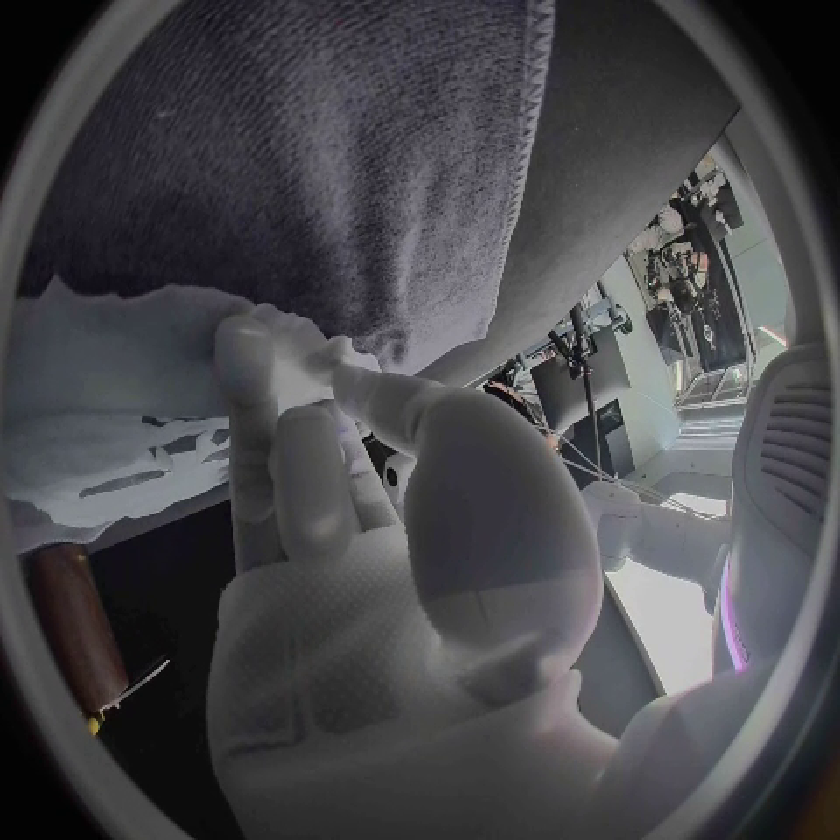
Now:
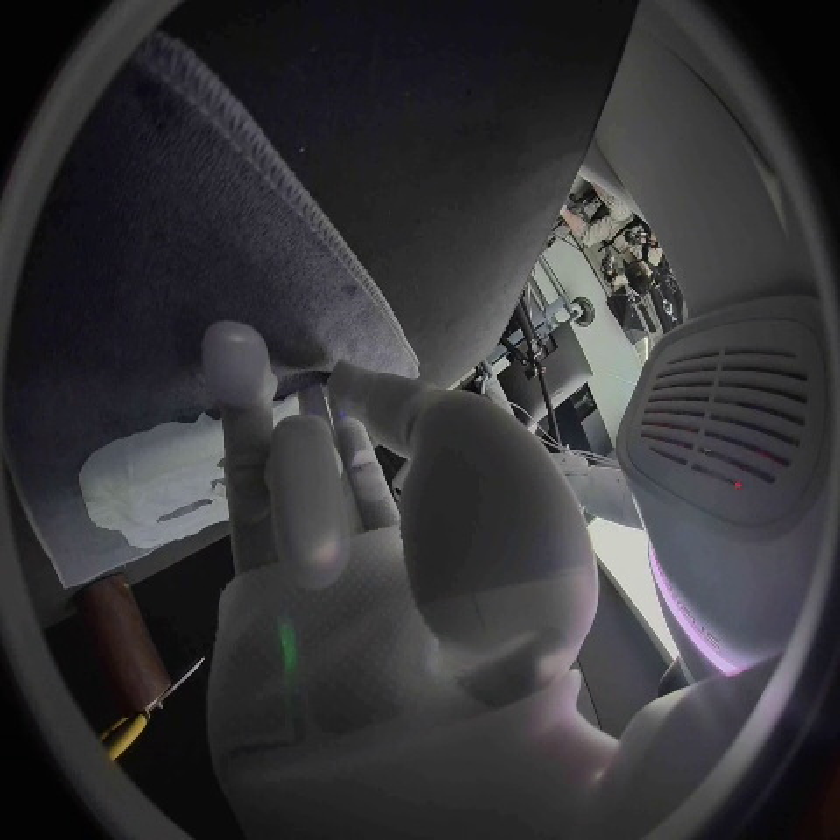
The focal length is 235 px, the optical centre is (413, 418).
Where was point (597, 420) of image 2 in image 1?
[622, 437]
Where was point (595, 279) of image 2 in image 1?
[636, 288]
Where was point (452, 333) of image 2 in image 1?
[538, 286]
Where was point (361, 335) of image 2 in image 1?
[459, 176]
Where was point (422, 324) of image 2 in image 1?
[529, 240]
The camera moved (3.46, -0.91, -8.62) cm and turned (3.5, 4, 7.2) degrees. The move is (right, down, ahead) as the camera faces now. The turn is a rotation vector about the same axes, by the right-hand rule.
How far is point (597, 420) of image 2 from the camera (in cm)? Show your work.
In image 1: (622, 437)
Lens distortion: too large to triangulate
Depth by eye ~ 194.4 cm
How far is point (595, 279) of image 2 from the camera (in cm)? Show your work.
In image 1: (636, 288)
Lens distortion: too large to triangulate
Depth by eye ~ 178.8 cm
